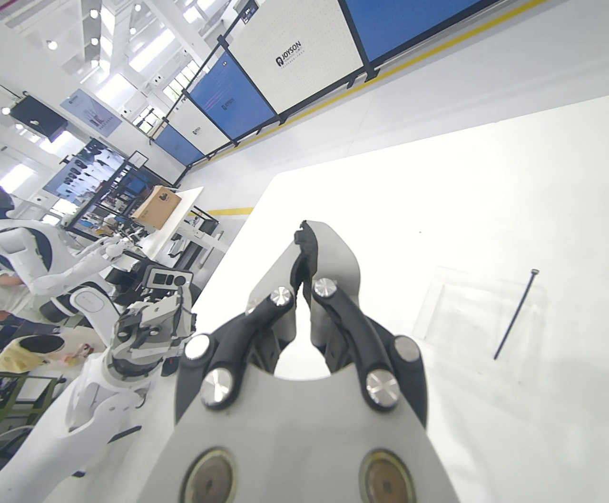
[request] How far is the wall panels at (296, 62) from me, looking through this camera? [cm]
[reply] 229 cm
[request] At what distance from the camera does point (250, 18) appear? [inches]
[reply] 83 in
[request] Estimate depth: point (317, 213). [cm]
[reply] 53 cm
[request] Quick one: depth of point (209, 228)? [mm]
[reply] 2582 mm
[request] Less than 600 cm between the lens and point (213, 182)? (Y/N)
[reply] Y
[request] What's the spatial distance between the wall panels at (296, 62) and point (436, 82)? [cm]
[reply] 152 cm
